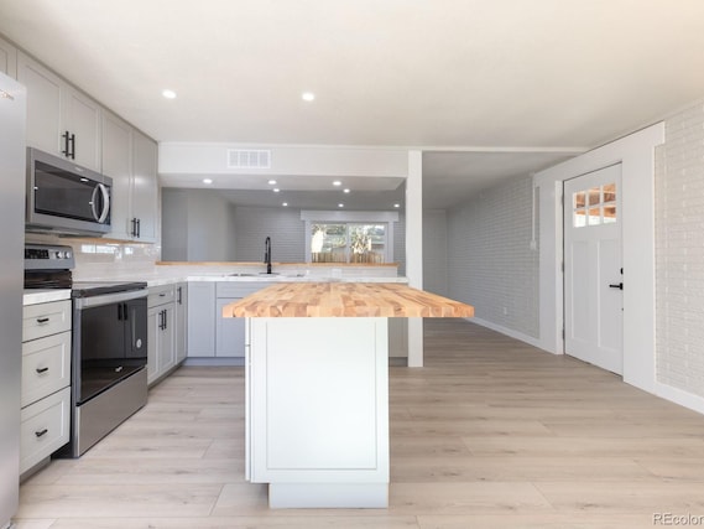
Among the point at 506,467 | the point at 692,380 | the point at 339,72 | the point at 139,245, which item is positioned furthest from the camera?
the point at 139,245

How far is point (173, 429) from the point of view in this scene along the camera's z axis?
8.07ft

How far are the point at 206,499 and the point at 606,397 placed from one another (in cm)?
310

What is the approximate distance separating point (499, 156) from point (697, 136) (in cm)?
172

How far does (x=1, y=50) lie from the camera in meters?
2.04

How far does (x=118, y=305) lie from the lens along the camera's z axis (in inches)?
98.4

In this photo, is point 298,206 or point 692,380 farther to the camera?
point 298,206

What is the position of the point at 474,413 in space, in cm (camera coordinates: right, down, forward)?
(88, 107, 284)

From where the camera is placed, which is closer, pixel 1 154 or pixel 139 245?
pixel 1 154

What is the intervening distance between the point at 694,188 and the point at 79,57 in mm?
4328

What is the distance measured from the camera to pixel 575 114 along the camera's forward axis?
324 cm

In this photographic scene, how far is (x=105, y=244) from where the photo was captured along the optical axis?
11.2 feet

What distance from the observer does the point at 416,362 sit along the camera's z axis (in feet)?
13.6

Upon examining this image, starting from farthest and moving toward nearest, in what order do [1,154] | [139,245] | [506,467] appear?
[139,245] > [506,467] > [1,154]

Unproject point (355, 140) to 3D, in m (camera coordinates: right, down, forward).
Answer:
(0.03, -1.23, 3.87)

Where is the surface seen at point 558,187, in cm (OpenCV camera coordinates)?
(242, -90, 468)

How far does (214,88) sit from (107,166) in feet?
3.69

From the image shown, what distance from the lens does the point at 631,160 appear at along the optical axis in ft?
11.9

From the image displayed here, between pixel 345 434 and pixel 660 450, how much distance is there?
1943mm

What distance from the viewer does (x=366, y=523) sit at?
1.60m

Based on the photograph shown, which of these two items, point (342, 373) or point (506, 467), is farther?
point (506, 467)

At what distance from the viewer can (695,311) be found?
3.02 meters

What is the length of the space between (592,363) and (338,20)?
413 cm
